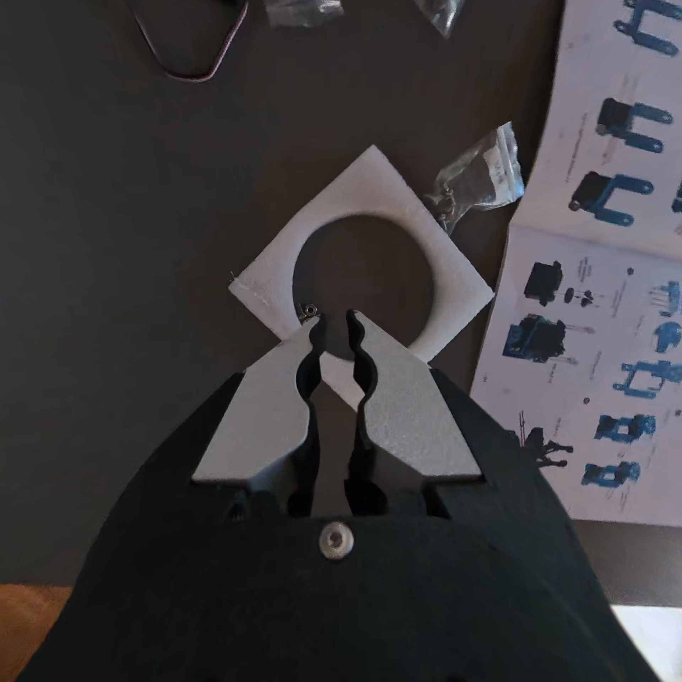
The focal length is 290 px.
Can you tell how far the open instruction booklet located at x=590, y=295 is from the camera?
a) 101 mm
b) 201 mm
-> b) 201 mm
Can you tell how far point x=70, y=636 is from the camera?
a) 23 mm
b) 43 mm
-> b) 43 mm
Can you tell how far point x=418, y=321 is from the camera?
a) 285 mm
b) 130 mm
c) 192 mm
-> c) 192 mm
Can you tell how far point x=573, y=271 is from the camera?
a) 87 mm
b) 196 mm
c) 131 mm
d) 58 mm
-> b) 196 mm
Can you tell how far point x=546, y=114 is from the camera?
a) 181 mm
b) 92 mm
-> a) 181 mm
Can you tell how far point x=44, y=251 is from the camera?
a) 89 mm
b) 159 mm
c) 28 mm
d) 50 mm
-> b) 159 mm
